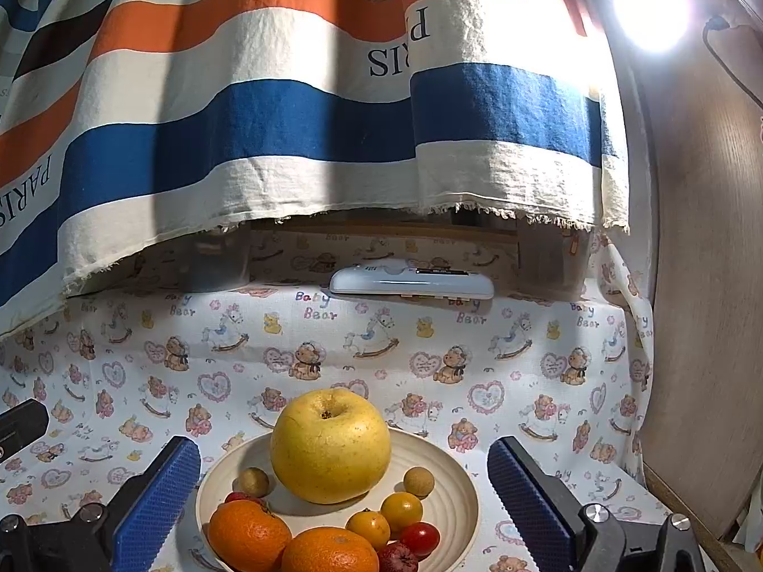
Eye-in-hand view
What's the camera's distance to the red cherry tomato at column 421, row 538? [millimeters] 179
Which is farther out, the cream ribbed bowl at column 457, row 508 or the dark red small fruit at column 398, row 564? cream ribbed bowl
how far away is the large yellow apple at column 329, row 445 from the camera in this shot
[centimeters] 20.9
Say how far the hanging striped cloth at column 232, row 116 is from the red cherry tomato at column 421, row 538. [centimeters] 30.9
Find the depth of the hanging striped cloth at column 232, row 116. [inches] 8.0
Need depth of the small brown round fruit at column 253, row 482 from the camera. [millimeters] 234
